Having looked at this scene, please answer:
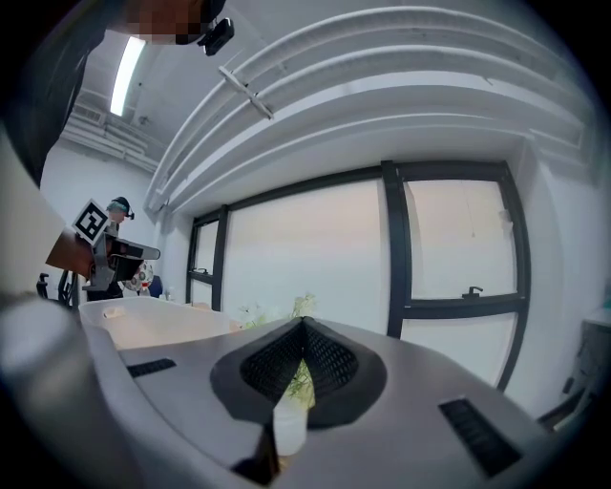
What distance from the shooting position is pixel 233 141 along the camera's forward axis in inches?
34.69

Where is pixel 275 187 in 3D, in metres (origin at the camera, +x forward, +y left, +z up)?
(1.171, 0.256, 0.509)

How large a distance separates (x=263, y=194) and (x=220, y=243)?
28.89 inches

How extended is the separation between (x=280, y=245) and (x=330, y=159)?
723mm

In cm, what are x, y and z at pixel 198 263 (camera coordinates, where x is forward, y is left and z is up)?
(180.9, 154.8, -22.7)

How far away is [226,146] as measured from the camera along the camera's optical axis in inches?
36.28

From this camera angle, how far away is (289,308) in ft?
3.329

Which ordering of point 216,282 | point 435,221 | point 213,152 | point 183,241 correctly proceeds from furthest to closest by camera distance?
point 183,241 > point 216,282 > point 213,152 > point 435,221

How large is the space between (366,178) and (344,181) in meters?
0.153

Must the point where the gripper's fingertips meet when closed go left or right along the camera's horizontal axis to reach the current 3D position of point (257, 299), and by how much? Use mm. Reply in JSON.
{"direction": "left", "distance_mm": 406}

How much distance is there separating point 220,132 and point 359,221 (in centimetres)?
112.9

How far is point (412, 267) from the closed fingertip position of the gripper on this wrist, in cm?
82.5

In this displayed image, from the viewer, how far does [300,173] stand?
0.973 metres

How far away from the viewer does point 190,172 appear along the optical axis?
43.88 inches

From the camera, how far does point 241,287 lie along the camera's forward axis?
4.230 ft

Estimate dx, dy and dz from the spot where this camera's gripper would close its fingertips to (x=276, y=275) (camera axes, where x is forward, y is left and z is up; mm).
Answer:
(1006, 221, -168)

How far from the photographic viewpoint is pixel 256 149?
97.1 cm

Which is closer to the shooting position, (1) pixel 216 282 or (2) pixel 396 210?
(2) pixel 396 210

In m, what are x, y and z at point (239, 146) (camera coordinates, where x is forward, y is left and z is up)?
(0.933, 0.513, 0.781)

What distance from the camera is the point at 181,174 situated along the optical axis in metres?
1.127

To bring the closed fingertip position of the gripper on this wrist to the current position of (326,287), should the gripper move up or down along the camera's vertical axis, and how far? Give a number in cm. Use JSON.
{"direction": "down", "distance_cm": 20.4}

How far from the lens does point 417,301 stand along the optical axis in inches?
24.52

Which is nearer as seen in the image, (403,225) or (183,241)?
(403,225)

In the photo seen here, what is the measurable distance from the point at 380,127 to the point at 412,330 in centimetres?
107.3

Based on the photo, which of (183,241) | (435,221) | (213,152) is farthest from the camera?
(183,241)

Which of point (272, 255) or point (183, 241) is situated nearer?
point (272, 255)

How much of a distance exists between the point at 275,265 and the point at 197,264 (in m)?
1.508
